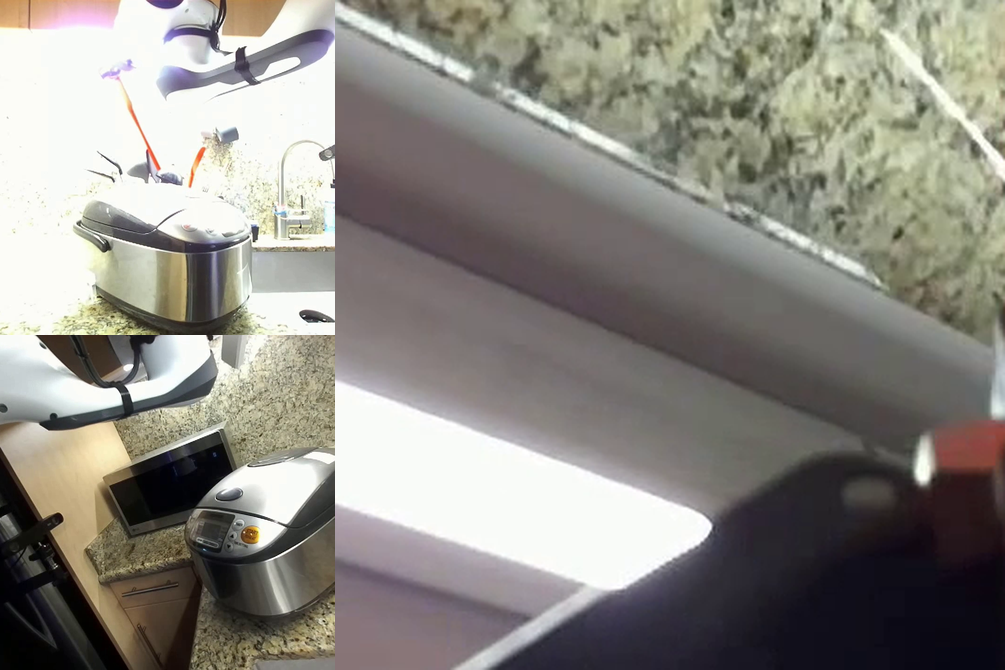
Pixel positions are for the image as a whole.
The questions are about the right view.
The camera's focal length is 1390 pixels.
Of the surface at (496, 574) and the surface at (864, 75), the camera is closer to the surface at (496, 574).
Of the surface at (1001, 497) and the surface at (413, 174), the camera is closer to the surface at (1001, 497).
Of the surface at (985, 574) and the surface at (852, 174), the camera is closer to the surface at (985, 574).
